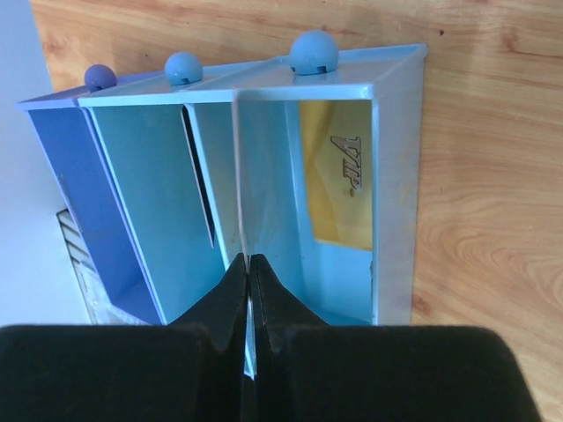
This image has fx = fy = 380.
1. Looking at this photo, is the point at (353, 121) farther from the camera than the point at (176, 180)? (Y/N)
N
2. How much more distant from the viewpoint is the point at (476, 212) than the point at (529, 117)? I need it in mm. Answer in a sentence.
The extra depth of the point at (476, 212) over the point at (529, 117) is 28 millimeters.
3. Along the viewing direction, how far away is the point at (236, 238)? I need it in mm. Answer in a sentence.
By my estimate, the point at (236, 238) is 183 millimeters from the camera.
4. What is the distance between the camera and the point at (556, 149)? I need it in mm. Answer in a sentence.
From the lens, the point at (556, 149) is about 156 millimeters away.
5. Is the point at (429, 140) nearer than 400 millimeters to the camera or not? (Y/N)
Y
